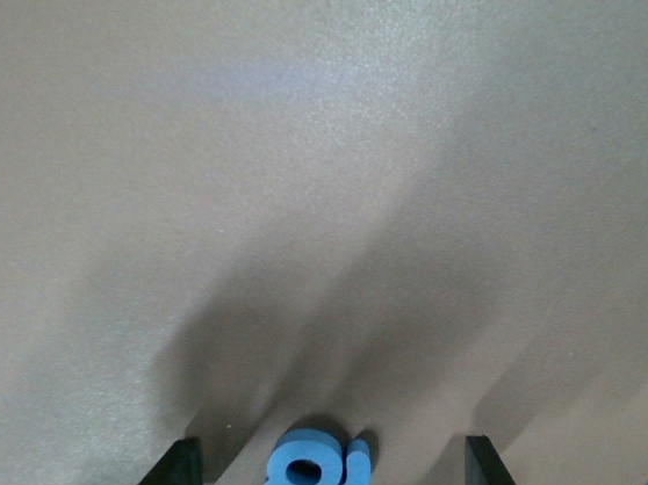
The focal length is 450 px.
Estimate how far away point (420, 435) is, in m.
0.150
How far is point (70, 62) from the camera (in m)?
0.124
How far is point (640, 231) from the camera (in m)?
0.143
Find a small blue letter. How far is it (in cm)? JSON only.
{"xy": [308, 478], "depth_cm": 14.6}
